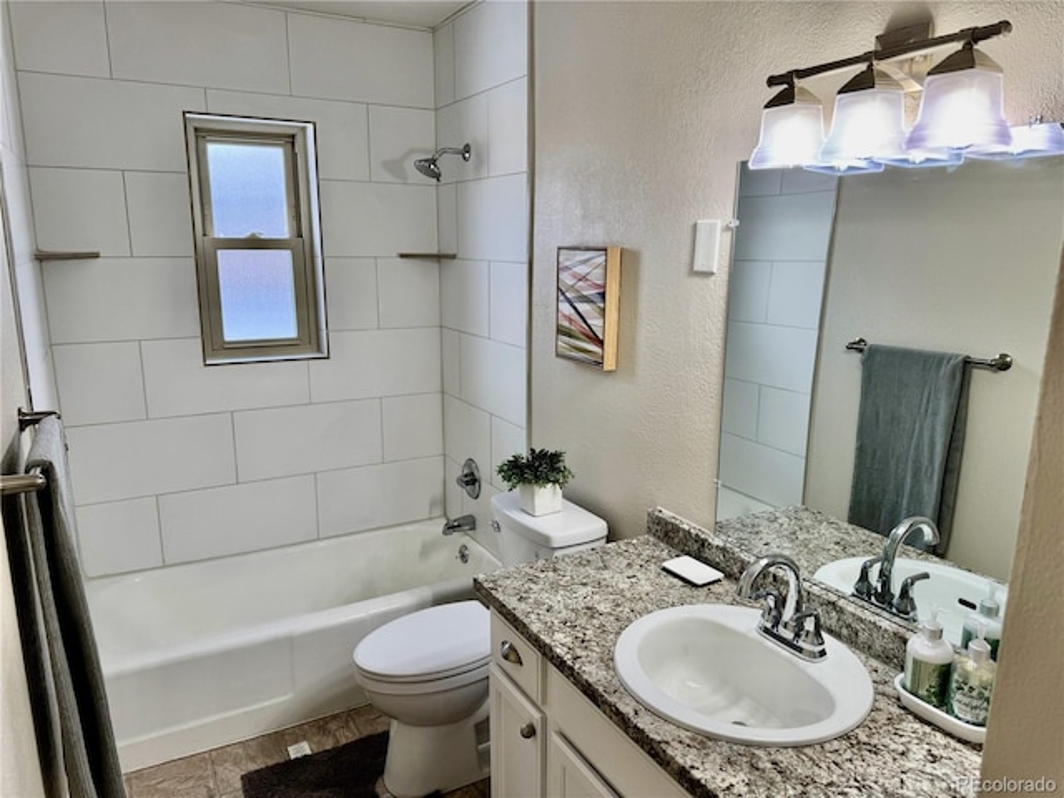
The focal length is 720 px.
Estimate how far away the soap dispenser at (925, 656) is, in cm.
119.3
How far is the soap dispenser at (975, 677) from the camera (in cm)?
114.0
